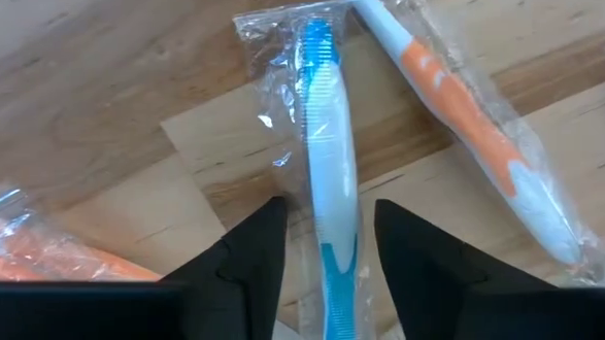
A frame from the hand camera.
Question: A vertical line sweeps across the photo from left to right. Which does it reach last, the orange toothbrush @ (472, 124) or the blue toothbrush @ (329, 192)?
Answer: The orange toothbrush.

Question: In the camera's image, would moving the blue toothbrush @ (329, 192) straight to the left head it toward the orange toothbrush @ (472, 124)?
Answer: No.

